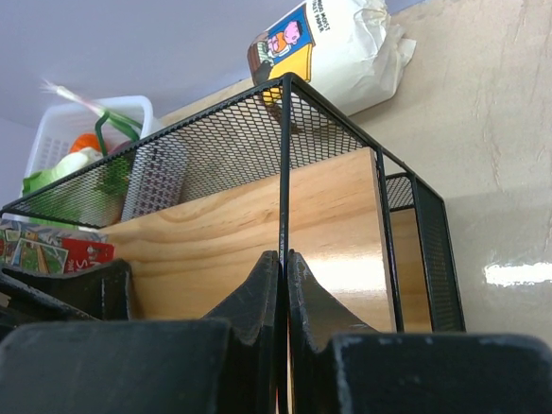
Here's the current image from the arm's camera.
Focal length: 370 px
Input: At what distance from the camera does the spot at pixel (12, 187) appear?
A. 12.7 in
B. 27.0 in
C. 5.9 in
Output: B. 27.0 in
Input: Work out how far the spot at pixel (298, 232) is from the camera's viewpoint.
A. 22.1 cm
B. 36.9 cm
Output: A. 22.1 cm
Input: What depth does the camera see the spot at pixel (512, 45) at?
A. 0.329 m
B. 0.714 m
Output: A. 0.329 m
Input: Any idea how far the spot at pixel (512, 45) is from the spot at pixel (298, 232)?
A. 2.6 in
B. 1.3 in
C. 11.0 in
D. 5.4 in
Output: C. 11.0 in
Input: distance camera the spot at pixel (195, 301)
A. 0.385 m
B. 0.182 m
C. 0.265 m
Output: C. 0.265 m
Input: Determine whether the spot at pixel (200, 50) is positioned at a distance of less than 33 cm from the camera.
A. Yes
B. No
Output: B. No
